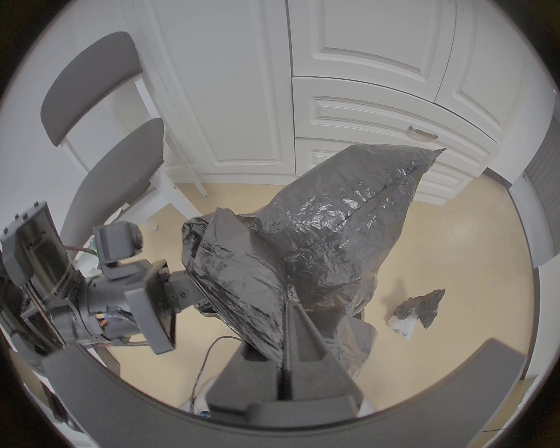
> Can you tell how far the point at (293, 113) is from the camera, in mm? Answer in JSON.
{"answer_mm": 378}
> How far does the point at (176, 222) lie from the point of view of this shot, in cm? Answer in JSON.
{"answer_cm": 65.5}
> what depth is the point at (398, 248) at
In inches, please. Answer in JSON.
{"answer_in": 19.5}
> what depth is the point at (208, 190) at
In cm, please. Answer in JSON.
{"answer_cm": 73.3}
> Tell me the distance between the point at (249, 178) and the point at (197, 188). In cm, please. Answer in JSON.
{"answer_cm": 25.5}
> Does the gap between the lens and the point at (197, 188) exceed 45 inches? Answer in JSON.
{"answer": false}
